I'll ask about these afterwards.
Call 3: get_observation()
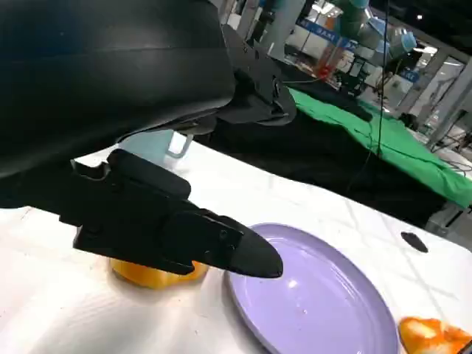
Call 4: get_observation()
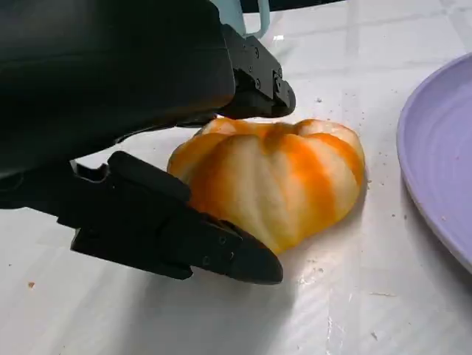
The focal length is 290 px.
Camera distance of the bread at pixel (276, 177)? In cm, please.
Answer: Roughly 12.8 cm from the viewpoint.
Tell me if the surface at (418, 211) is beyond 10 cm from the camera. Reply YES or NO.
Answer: YES
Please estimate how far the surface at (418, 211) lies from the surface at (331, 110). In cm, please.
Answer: They're about 9.9 cm apart.
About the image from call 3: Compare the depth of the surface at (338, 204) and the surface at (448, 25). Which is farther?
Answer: That would be the surface at (448, 25).
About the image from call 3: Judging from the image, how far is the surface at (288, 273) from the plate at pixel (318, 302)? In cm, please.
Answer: Looks like 4.6 cm.
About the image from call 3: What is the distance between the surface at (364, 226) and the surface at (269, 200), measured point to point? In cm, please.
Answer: Best guess: 20.9 cm.
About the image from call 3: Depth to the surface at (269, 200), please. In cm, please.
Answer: Around 49.4 cm.
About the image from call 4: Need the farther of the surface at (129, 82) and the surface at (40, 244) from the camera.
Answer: The surface at (40, 244) is further away.
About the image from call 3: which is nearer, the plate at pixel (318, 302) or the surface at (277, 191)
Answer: The plate at pixel (318, 302) is nearer.
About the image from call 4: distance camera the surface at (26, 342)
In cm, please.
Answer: Estimated at 14.7 cm.
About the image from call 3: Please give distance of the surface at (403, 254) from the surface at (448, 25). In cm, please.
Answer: It comes to 578.5 cm.
